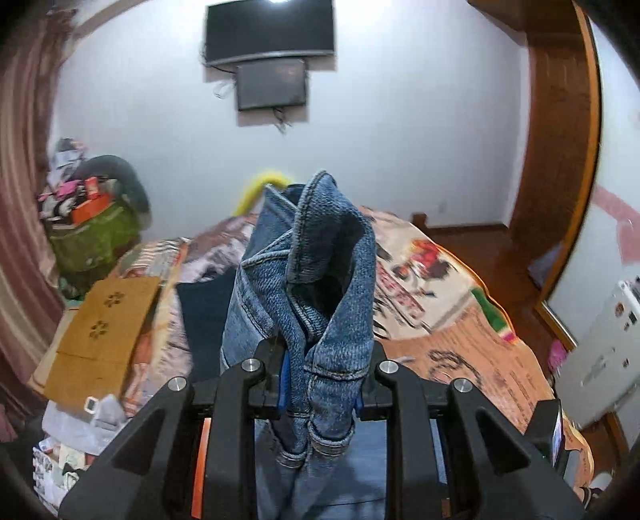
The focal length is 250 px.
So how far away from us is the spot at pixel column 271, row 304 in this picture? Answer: The picture puts the spot at pixel column 271, row 304 at a depth of 3.9in.
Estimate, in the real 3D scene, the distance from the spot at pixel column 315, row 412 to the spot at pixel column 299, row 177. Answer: The distance from the spot at pixel column 315, row 412 to the spot at pixel column 299, row 177 is 59.1in.
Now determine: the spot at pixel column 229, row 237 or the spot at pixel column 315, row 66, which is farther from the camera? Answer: Of the spot at pixel column 229, row 237 and the spot at pixel column 315, row 66, the more remote from the camera is the spot at pixel column 315, row 66.
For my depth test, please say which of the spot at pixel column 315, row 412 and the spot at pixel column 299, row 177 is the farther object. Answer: In this photo, of the spot at pixel column 315, row 412 and the spot at pixel column 299, row 177, the more distant one is the spot at pixel column 299, row 177.
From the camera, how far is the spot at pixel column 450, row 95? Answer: The spot at pixel column 450, row 95 lies at roughly 49.7in from the camera.
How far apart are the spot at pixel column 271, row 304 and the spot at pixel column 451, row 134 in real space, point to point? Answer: The Euclidean distance from the spot at pixel column 271, row 304 to the spot at pixel column 451, row 134 measures 74.2in.
